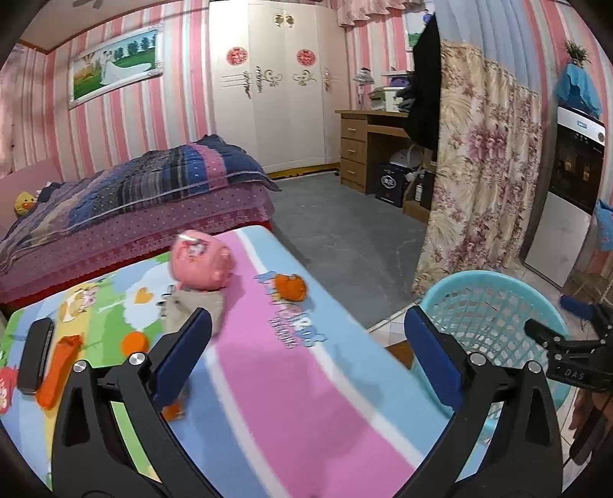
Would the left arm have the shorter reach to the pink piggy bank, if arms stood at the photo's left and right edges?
yes
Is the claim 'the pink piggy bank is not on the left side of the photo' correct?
no
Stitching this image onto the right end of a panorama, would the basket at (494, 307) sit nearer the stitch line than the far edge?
no
